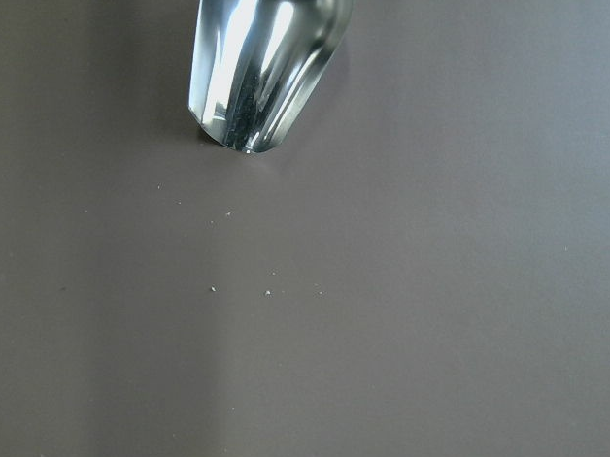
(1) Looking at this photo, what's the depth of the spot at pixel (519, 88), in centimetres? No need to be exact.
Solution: 33 centimetres.
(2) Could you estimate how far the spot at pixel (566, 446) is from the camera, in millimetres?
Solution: 333 millimetres.
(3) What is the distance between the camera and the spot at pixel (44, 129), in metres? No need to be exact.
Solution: 0.32 metres.
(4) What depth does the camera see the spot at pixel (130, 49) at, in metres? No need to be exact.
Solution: 0.32 metres.
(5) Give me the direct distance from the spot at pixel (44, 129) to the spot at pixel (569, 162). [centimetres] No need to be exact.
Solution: 38 centimetres.
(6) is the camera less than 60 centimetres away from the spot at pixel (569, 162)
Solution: Yes.
